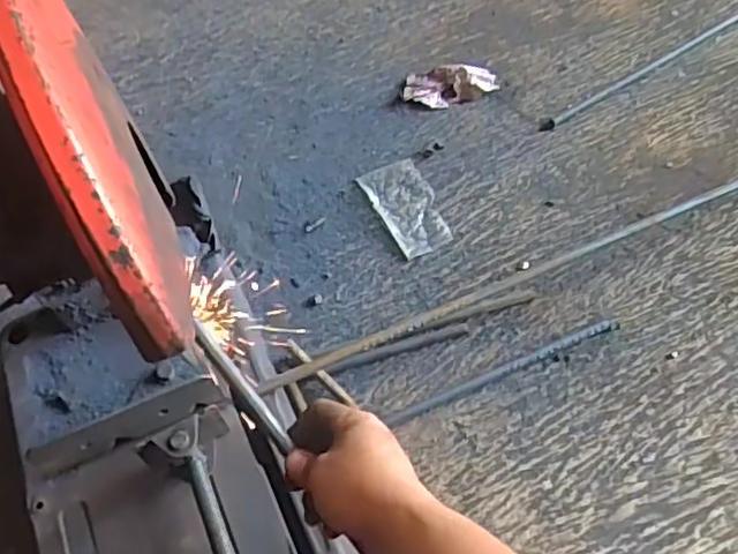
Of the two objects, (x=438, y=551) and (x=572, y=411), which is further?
(x=572, y=411)

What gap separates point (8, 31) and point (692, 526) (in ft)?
2.24

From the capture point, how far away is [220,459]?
67.0 centimetres

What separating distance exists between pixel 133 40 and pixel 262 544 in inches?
31.93

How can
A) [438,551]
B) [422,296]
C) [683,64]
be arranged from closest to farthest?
[438,551], [422,296], [683,64]

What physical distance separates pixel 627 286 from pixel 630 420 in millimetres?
159

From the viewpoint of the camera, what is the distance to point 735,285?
31.56 inches

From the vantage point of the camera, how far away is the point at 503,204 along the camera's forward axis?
2.894 ft

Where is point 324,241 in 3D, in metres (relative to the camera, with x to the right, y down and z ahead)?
(-0.055, -0.043, 0.880)

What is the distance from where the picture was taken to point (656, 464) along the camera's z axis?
710mm

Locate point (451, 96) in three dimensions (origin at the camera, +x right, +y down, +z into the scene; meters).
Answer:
(0.114, -0.250, 0.985)

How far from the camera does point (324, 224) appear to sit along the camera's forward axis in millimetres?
893

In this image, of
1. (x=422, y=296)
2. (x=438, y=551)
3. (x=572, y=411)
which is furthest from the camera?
(x=422, y=296)

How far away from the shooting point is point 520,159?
3.013ft

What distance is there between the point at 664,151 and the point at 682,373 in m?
0.30

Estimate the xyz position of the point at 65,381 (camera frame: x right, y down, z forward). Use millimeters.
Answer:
(-310, 107, 728)

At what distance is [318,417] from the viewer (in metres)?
0.50

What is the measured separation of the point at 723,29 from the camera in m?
1.00

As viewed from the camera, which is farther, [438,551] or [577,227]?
[577,227]

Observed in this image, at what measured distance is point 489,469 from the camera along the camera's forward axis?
0.72 meters

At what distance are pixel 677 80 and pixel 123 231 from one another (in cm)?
85.4

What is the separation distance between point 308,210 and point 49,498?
0.44 metres

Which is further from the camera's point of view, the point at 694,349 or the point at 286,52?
the point at 286,52
